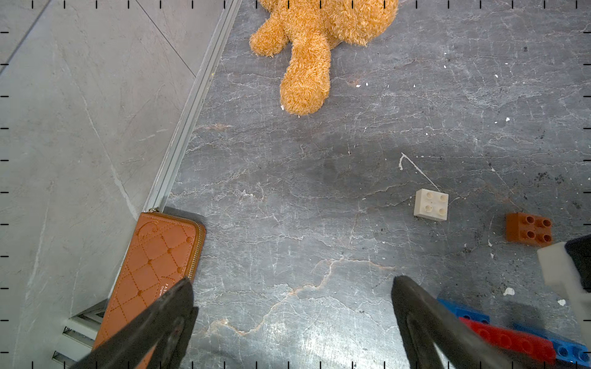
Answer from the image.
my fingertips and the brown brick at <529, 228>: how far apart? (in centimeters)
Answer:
about 31.0 centimeters
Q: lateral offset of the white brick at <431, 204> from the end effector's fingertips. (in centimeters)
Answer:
right by 17.2 centimeters
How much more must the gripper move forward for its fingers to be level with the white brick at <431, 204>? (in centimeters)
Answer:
about 15.6 centimeters
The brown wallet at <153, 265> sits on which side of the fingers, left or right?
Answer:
left
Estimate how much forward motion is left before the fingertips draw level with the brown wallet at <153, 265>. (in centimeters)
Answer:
about 13.5 centimeters
